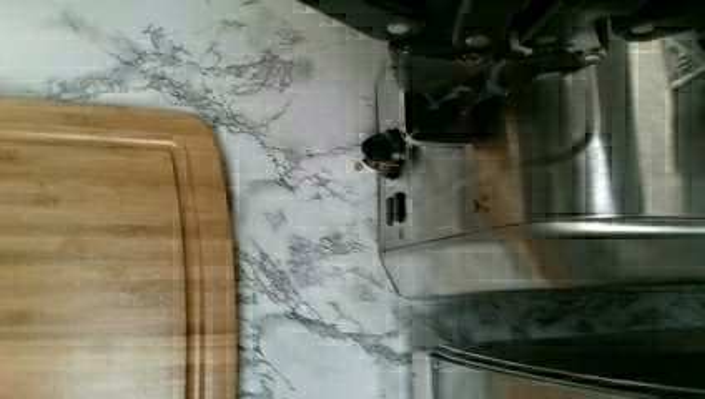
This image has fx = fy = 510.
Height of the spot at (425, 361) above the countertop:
0.053 metres
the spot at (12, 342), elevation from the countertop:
0.020 metres
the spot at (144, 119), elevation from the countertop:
0.018 metres
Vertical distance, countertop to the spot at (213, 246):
0.019 metres
